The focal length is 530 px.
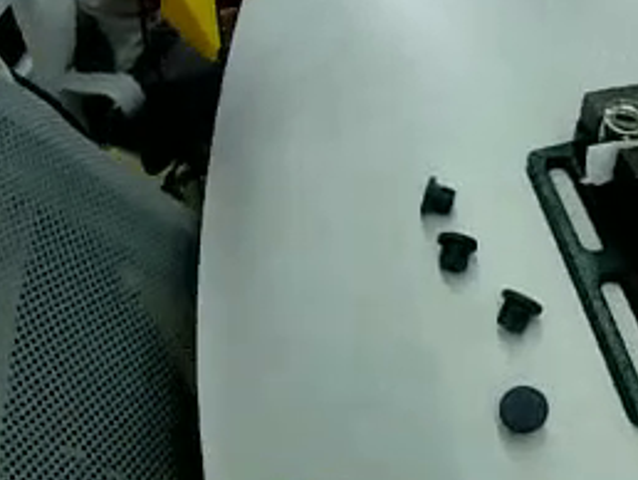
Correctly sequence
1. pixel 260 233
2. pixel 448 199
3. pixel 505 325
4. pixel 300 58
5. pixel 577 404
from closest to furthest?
pixel 577 404 → pixel 505 325 → pixel 448 199 → pixel 260 233 → pixel 300 58

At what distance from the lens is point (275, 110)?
349 mm

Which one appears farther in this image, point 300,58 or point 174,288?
point 300,58

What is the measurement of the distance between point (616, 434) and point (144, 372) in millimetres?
231

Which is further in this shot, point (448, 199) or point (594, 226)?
point (448, 199)

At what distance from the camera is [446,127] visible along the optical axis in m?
0.292

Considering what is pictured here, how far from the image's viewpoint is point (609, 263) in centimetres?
20.5

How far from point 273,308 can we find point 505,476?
5.23 inches

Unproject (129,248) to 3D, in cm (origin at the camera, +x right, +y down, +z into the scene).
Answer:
(-11.1, 0.4, 28.8)

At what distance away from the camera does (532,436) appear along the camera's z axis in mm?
181

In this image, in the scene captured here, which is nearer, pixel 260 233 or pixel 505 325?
pixel 505 325

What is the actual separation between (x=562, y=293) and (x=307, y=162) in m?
0.165

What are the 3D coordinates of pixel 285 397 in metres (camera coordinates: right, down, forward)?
(-0.018, 0.068, 0.226)

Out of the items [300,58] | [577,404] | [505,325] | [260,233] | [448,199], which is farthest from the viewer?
[300,58]

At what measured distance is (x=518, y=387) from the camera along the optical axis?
0.604ft

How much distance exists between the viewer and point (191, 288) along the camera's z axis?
0.313m

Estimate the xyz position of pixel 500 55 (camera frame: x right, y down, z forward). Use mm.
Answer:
(114, -125, 320)

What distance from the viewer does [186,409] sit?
0.277 m

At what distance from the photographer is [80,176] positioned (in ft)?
0.881

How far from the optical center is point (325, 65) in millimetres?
364

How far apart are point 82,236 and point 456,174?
206 mm

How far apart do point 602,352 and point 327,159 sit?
184 mm
